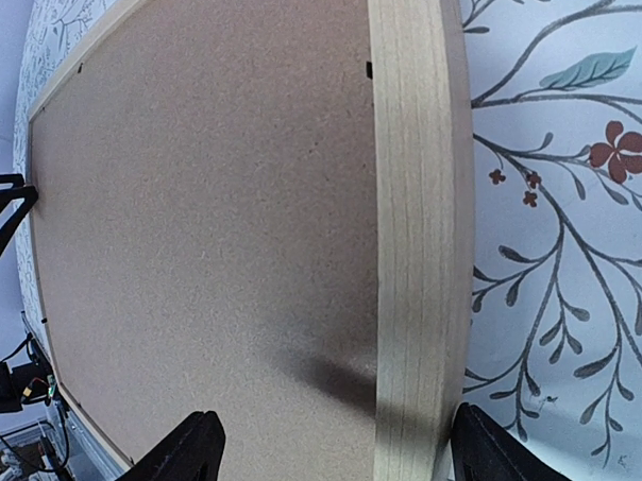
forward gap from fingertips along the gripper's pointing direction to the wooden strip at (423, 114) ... 2.0cm
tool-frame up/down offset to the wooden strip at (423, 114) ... Up 8.1cm
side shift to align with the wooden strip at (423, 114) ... Right 2.0cm
